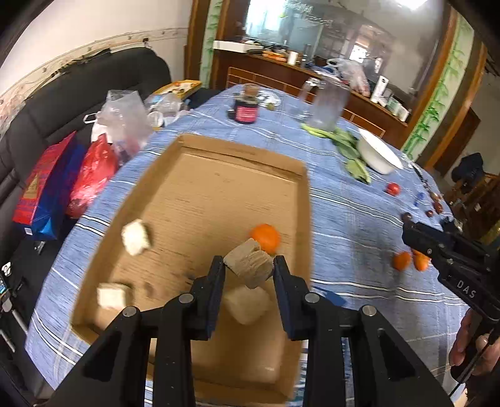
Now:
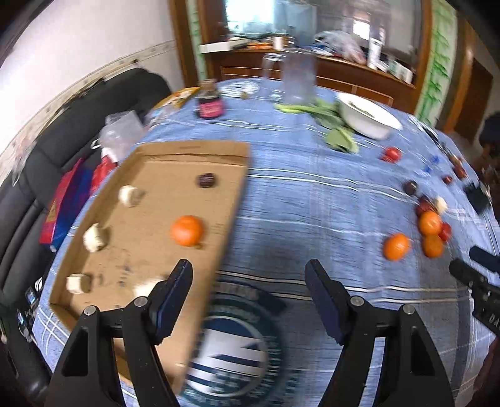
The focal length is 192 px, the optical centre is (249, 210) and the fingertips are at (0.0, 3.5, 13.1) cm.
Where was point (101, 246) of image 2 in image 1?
[147, 249]
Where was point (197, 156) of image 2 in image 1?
[246, 162]
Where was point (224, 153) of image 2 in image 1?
[277, 166]
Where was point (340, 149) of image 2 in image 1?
[360, 179]
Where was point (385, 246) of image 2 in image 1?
[394, 260]
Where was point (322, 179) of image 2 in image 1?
[351, 203]
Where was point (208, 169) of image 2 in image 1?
[259, 177]
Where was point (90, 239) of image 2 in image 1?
[132, 238]
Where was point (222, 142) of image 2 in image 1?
[278, 155]
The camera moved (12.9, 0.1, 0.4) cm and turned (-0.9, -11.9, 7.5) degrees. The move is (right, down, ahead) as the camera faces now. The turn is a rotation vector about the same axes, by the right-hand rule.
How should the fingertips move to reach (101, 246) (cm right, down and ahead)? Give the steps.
Match in image 1: (147, 249)
Lens distortion: too large to triangulate
Estimated depth ≈ 19.8 cm
Right of the camera ≈ -19.8 cm
Down from the camera ≈ 4.9 cm
From the fingertips = (right, down, depth) − fingertips = (-19.8, 4.9, 19.8) − (0.0, 3.5, 13.1) = (-19.8, 1.4, 6.7) cm
Would the fingertips close on that exact spot? no
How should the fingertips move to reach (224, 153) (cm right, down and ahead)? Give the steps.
Match in image 1: (277, 166)
Lens distortion: small
Corrected for the turn = (277, 166) rotated by (0.9, 11.9, -7.5) degrees = (313, 154)
Disparity in x = 313 − 224 = 89 px
Pixels from centre = 313 − 249 = 64 px
Depth = (focal length × move right − pixels from centre × move ahead) ÷ disparity = (192 × 12.9 − 64 × 0.4) ÷ 89 = (2476.8 − 25.6) ÷ 89 = 2451.2 ÷ 89 = 27.5 cm
Right of the camera ≈ -3.7 cm
Down from the camera ≈ -8.4 cm
From the fingertips = (right, down, depth) − fingertips = (-3.7, -8.4, 27.5) − (0.0, 3.5, 13.1) = (-3.7, -11.9, 14.4) cm
Would the fingertips close on that exact spot? no
